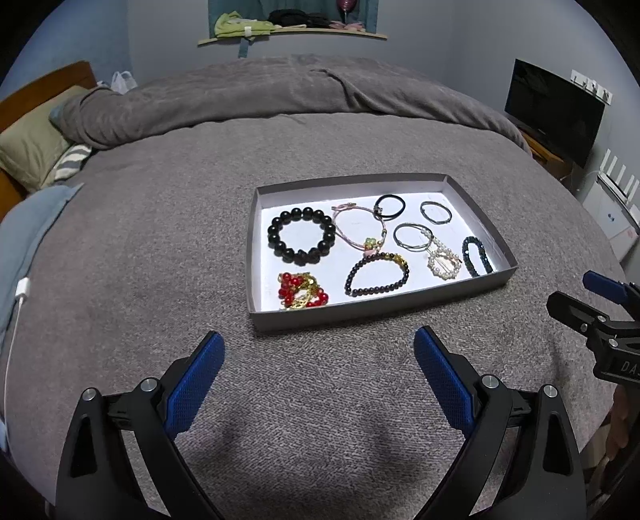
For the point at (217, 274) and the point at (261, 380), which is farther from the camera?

point at (217, 274)

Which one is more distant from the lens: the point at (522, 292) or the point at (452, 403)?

point at (522, 292)

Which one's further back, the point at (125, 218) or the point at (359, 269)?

point at (125, 218)

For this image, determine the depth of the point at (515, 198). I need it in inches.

14.4

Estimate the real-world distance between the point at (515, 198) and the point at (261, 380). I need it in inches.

20.6

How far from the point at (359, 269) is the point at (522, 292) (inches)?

8.4

